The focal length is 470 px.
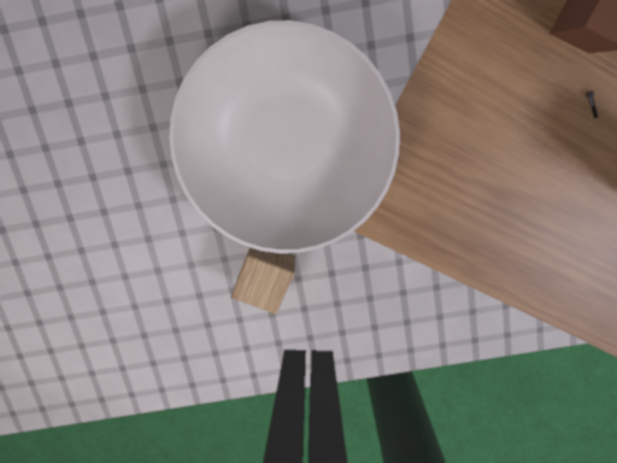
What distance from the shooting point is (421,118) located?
423 millimetres

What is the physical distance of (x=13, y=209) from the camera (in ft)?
1.468

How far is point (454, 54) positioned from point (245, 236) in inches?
9.47

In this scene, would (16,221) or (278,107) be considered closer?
(278,107)

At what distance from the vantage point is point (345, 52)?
36.9 centimetres

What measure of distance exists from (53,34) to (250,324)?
12.56 inches

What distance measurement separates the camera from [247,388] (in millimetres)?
510

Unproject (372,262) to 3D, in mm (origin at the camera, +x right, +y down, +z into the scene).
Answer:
(64, 30, 466)

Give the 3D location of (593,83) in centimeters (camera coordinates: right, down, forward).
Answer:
(25.1, -13.0, 41.5)

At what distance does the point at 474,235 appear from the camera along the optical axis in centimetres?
45.8

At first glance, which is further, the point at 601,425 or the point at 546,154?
the point at 601,425

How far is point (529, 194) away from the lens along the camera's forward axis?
445 mm

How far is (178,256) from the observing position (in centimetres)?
46.3

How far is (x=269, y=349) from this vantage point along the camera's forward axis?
19.50 inches

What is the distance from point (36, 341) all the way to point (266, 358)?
0.240 m

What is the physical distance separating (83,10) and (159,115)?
10.2 cm

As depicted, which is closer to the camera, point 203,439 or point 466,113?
point 466,113
